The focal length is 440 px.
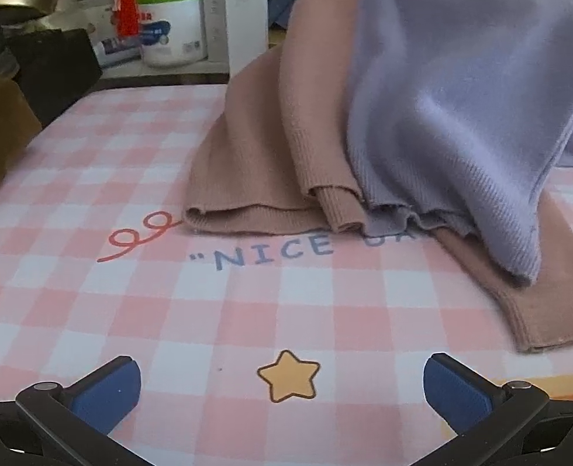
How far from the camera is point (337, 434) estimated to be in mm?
151

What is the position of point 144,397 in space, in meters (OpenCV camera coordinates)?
(-0.058, 0.066, 0.162)

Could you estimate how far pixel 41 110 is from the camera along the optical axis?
1.210 feet

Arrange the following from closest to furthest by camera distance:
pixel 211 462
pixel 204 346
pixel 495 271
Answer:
pixel 211 462
pixel 204 346
pixel 495 271

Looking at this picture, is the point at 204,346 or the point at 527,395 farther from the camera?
the point at 204,346

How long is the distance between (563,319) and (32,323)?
0.266 m

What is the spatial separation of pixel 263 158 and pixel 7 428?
0.697 feet

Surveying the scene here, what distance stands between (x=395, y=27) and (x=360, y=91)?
0.061 meters

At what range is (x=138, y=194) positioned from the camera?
0.912 feet

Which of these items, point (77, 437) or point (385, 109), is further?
point (385, 109)

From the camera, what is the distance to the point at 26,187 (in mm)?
289

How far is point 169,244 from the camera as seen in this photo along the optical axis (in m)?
0.237

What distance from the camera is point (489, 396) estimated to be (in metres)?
0.095

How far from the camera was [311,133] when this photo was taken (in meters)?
0.257

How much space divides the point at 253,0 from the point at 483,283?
33.5 centimetres

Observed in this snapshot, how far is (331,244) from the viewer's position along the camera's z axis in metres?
0.238

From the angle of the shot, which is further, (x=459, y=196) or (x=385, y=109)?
(x=385, y=109)

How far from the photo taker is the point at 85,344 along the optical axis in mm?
182

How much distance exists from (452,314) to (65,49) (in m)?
0.467

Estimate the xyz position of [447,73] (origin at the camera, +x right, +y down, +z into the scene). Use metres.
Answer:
(0.099, -0.099, 0.245)

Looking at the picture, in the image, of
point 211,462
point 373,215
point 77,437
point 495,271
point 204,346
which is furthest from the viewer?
point 373,215

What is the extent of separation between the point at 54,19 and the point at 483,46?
1.664 ft

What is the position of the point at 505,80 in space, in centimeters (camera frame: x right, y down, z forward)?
(13.6, -9.6, 23.7)
